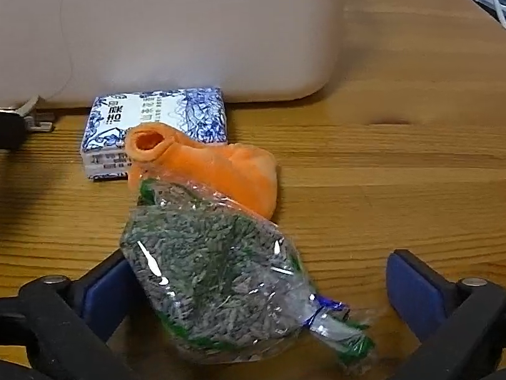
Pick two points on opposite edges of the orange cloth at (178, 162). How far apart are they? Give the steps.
Real size ≈ 5.5 cm
Endpoints: (125, 152), (277, 183)
Size in the image = √((277 − 125)² + (183 − 152)²) = 155 px
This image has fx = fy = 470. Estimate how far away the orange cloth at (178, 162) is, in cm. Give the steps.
Distance from the camera = focal length × real size / size in the image = 470 × 5.5 / 155 = 16.7 cm
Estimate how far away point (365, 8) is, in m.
0.40
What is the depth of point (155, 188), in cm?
13.7
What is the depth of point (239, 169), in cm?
15.8
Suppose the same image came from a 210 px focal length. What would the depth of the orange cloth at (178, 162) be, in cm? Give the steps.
Distance from the camera = focal length × real size / size in the image = 210 × 5.5 / 155 = 7.5 cm
